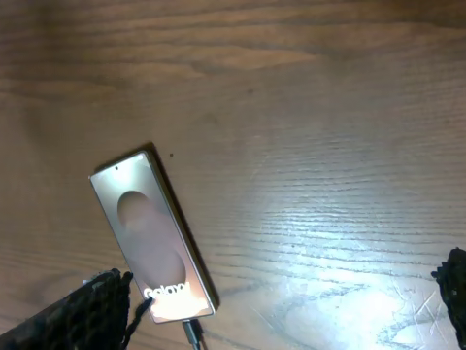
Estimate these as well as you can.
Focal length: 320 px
Estimate the physical length of the phone from the picture.
Options: 16.0 cm | 76.1 cm | 166.0 cm | 34.8 cm
16.0 cm

How far is the phone from me, looking through this camera?
Options: 28.7 cm | 128.8 cm | 60.8 cm
28.7 cm

